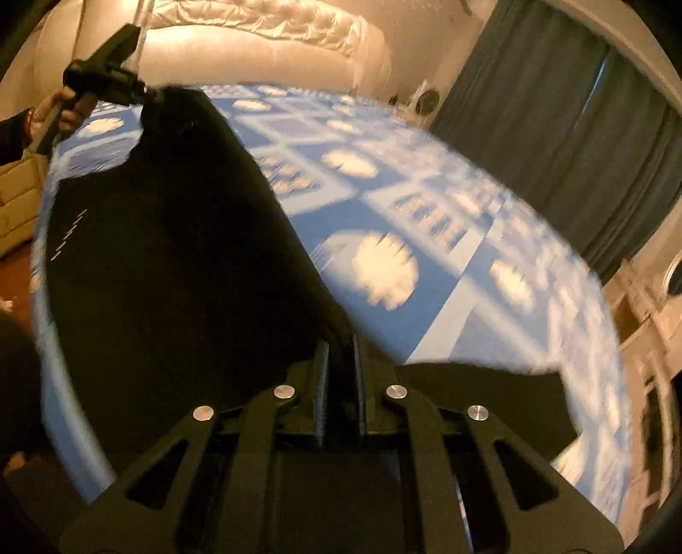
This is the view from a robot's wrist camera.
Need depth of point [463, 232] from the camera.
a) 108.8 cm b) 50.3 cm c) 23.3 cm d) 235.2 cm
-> b
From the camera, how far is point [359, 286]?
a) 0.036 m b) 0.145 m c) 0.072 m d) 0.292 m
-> d
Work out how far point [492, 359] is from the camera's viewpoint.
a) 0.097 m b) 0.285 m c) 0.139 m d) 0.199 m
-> b
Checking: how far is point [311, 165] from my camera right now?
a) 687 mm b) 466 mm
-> b
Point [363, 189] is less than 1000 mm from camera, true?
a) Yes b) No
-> a
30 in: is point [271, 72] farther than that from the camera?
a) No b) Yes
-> b
